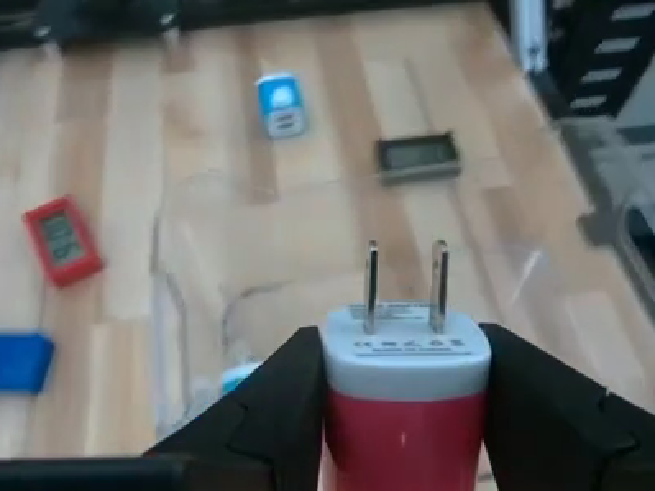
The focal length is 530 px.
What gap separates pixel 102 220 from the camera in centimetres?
39.9

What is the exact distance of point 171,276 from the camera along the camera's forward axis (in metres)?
0.37

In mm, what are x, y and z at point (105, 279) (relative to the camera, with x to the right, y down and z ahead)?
(-151, 24, 371)

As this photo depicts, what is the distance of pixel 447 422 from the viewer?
8.7 cm

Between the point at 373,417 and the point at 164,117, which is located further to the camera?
the point at 164,117

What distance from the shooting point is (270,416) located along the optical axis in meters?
0.07

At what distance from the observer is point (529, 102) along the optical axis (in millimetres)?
459

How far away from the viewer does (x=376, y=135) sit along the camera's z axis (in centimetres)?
44.0

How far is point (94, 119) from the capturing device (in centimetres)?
45.7

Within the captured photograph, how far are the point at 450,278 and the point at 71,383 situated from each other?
0.25 metres

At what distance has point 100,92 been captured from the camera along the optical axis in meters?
0.47

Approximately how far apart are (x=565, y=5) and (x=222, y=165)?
0.41 meters

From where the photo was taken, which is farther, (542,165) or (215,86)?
(215,86)

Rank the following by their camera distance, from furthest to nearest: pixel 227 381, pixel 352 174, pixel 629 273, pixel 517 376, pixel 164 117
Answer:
pixel 164 117 → pixel 352 174 → pixel 629 273 → pixel 227 381 → pixel 517 376

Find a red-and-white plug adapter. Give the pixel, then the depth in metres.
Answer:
(404, 426), 0.087 metres

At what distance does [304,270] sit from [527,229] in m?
0.17

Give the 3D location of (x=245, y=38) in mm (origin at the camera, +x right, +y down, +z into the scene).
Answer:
(-77, -197, 514)

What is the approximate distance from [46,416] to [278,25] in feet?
1.29
